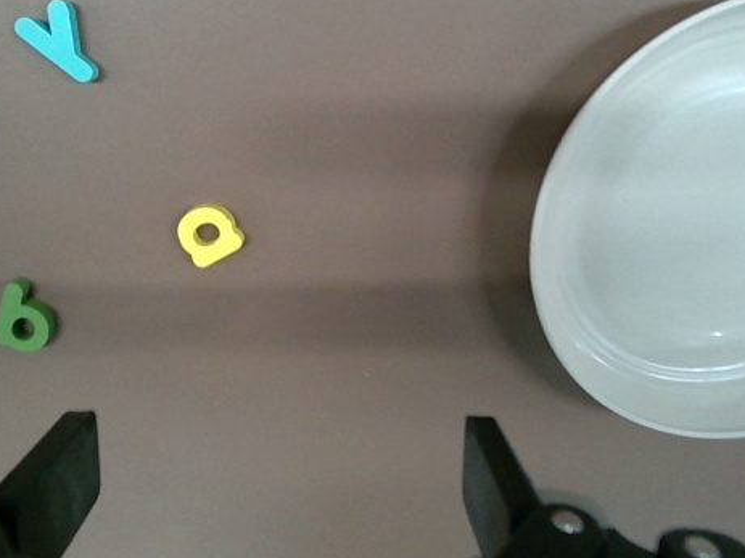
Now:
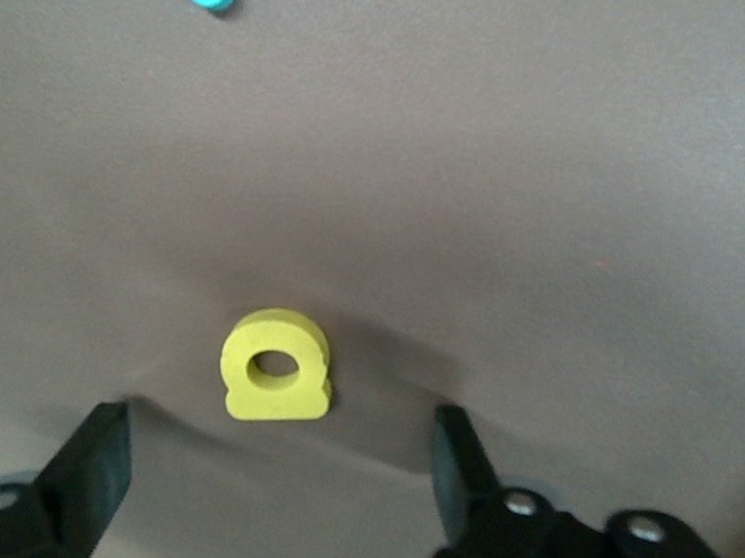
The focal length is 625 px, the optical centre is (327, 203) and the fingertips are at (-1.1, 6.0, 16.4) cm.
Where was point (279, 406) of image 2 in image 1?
[218, 251]
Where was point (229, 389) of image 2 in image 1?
[191, 254]
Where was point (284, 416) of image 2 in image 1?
[222, 255]
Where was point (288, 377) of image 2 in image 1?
[215, 234]
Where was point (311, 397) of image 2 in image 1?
[231, 240]
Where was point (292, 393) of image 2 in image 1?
[221, 242]
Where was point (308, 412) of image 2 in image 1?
[232, 248]
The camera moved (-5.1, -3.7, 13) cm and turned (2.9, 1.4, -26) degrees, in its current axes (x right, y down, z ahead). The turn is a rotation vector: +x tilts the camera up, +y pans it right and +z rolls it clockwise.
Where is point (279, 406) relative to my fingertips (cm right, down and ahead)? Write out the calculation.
Match in image 1: (218, 251)
Lens distortion: small
With the camera's turn undone = (218, 251) rotated by (-2.9, -1.4, 26) degrees = (185, 226)
Parallax in y = 226 - 406 = -180 px
Pixels from centre = 226 - 203 = 23 px
Depth = (focal length × move down - pixels from centre × move ahead) / parallax = (625 × (-3.7) - 23 × 13) / (-180) = (-2312.5 - 299) / (-180) = -2611.5 / (-180) = 14.5 cm
Right of the camera = (x - centre x) × depth / focal length = (279 - 327) × 14.5 / 625 = -1.1 cm
Down from the camera = (y - centre y) × depth / focal length = (406 - 203) × 14.5 / 625 = 4.7 cm
From the fingertips = (right, down, depth) - fingertips = (-1.1, 4.7, 14.5) - (-1.1, 6.0, 16.4) = (0.0, -1.3, -1.9) cm
Would closing now pinch that exact spot? maybe
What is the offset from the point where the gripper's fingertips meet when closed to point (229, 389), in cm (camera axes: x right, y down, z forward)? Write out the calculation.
Match in image 1: (191, 254)
Lens distortion: small
With the camera's turn undone = (191, 254) rotated by (-2.9, -1.4, 26) degrees = (159, 216)
Parallax in y = 216 - 389 = -173 px
Pixels from centre = 216 - 203 = 13 px
Depth = (focal length × move down - pixels from centre × move ahead) / parallax = (625 × (-3.7) - 13 × 13) / (-173) = (-2312.5 - 169) / (-173) = -2481.5 / (-173) = 14.3 cm
Right of the camera = (x - centre x) × depth / focal length = (229 - 327) × 14.3 / 625 = -2.2 cm
Down from the camera = (y - centre y) × depth / focal length = (389 - 203) × 14.3 / 625 = 4.3 cm
From the fingertips = (right, down, depth) - fingertips = (-2.2, 4.3, 14.3) - (-1.1, 6.0, 16.4) = (-1.1, -1.7, -2.1) cm
Would closing now pinch that exact spot? no
